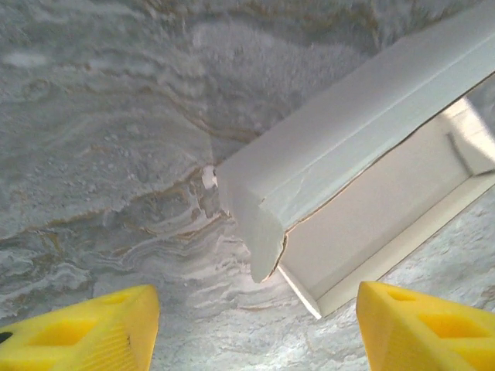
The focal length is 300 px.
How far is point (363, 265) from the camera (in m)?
0.255
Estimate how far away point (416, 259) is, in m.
0.260
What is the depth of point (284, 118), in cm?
26.0
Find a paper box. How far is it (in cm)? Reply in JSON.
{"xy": [407, 175], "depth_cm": 26.6}
